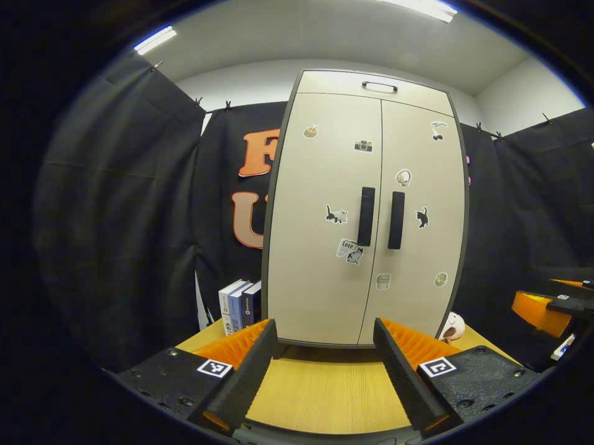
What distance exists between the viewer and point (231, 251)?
1022mm

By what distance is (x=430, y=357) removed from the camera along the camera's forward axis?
2.58 inches

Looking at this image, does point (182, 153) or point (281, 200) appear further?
point (182, 153)

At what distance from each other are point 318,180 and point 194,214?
2.710ft

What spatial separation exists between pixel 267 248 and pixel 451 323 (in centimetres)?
71.5

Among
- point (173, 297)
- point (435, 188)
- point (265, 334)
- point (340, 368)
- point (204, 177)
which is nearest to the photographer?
point (265, 334)

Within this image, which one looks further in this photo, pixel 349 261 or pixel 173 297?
pixel 173 297

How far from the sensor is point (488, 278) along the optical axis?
68.9 centimetres

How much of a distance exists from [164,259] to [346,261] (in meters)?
0.873

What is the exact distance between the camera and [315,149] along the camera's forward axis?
0.457 meters

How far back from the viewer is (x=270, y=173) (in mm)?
944

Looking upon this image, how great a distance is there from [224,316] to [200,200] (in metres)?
0.729

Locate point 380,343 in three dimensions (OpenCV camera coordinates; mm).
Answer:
(59, 104, 112)

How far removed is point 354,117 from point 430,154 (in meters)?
0.233

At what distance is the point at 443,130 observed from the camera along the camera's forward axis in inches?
15.67

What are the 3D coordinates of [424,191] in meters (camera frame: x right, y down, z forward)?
(0.312, -0.091, 0.413)

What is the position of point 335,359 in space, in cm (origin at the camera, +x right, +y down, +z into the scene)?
(10.7, 52.4, 50.7)

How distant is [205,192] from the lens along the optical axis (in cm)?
101.3

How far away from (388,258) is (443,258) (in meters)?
0.162

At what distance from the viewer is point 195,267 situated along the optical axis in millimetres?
1009

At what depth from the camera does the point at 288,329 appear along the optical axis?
0.473 m

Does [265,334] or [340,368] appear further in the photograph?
[340,368]

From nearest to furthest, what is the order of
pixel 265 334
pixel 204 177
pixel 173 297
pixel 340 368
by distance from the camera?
pixel 265 334 → pixel 340 368 → pixel 173 297 → pixel 204 177
